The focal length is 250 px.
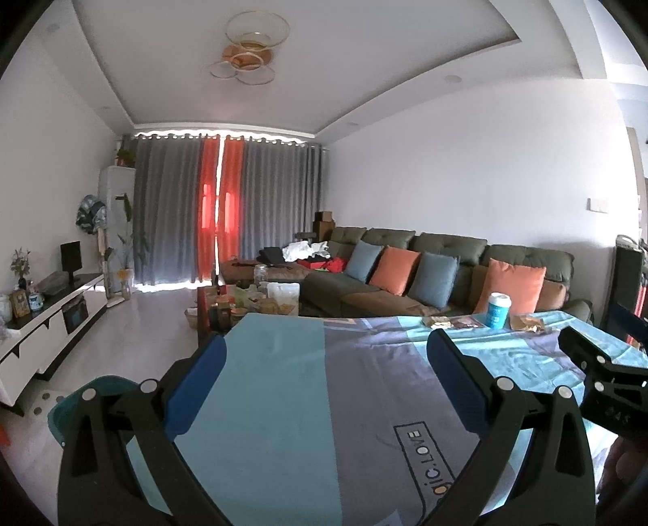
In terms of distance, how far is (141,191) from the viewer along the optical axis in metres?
2.843

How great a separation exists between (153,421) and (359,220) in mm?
3428

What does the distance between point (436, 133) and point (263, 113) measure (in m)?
2.263

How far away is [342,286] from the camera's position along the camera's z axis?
2146 millimetres

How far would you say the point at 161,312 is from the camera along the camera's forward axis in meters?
2.260

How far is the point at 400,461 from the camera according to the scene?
6.55 inches

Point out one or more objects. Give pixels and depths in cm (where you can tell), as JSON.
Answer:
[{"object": "wrappers", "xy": [450, 321], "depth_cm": 52.4}, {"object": "cup", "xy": [498, 309], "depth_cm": 47.9}, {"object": "low TV cabinet", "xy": [48, 323]}, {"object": "cluttered coffee table", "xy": [242, 304], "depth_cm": 124.1}, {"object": "teal bin", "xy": [60, 412]}]

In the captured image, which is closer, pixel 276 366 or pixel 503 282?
pixel 276 366

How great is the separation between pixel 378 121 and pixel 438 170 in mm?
1293

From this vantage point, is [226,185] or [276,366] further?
[226,185]

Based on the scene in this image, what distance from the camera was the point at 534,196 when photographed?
1346mm

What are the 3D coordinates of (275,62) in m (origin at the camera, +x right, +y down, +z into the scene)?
(-0.463, -1.837, 1.695)

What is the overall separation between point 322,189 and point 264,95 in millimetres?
2110

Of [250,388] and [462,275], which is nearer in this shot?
[250,388]

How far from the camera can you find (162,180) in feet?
9.801

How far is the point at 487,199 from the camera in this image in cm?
175.0

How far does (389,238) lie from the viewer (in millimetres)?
2507

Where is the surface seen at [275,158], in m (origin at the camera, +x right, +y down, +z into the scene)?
(-0.831, -1.715, 3.791)
